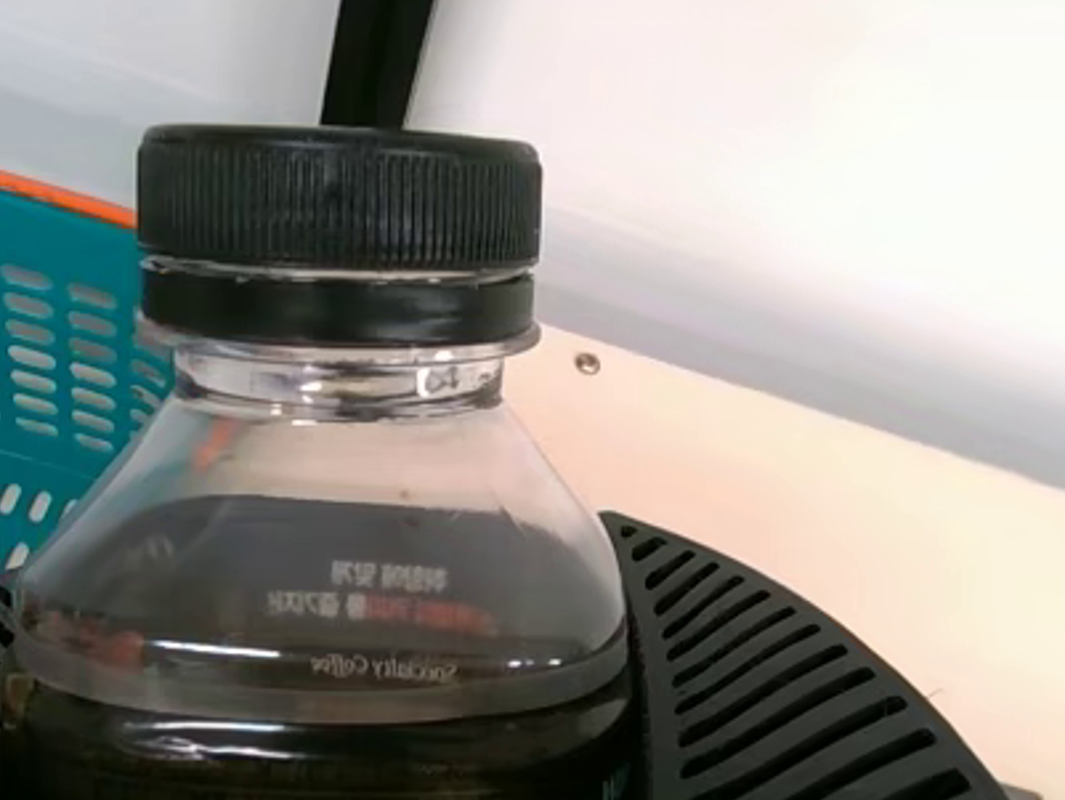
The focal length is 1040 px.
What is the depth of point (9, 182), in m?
0.481
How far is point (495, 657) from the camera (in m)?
0.088
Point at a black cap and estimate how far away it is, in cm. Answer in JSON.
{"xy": [288, 203], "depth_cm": 8.7}
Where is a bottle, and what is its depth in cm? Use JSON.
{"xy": [309, 753], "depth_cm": 8.3}
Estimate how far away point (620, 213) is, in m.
0.562
